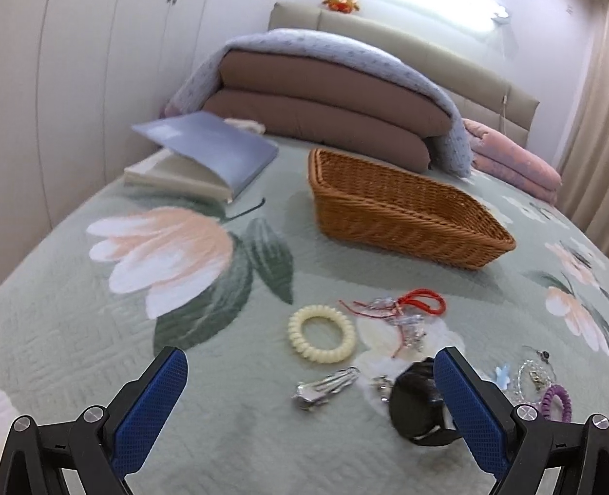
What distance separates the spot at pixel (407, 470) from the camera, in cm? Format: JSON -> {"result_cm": 14.3}
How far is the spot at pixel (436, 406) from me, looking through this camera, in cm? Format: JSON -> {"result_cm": 14.6}
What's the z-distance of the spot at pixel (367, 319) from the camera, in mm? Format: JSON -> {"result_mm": 252}
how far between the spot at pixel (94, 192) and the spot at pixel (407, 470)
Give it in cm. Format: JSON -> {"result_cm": 144.2}
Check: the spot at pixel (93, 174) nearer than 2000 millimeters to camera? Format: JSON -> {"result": true}
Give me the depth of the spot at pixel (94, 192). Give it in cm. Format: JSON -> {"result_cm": 109.8}
